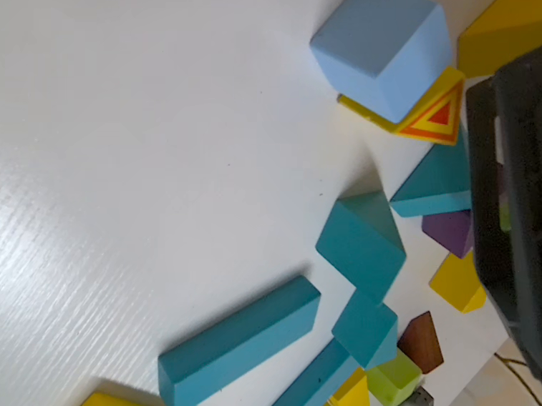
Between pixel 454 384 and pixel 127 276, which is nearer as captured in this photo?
pixel 127 276

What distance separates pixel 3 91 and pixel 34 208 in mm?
37

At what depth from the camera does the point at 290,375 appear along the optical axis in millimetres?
339

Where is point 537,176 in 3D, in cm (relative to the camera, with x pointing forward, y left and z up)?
(16.6, -7.7, 0.8)

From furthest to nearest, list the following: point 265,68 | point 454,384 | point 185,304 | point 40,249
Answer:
1. point 454,384
2. point 185,304
3. point 265,68
4. point 40,249

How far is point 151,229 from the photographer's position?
17.0cm

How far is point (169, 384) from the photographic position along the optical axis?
217 millimetres

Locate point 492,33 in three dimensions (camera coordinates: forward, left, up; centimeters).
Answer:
(24.0, -9.6, 7.3)

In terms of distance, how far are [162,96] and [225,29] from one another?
27 mm

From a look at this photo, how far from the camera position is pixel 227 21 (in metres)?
0.143

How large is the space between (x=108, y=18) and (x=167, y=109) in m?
0.036

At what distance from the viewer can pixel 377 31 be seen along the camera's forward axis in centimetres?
16.5

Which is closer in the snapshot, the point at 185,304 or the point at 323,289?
the point at 185,304

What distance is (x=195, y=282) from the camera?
0.206 metres

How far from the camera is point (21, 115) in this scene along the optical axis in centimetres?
11.3

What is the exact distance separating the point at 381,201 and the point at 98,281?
15.5cm

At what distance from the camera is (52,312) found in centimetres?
15.8

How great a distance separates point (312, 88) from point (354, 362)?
0.226 metres

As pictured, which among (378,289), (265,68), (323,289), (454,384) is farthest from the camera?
(454,384)

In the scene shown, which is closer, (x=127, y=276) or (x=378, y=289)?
(x=127, y=276)

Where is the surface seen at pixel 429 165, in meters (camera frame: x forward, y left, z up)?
(0.287, -0.082, 0.021)

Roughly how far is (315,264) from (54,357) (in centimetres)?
14.7

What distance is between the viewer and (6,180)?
11.9cm
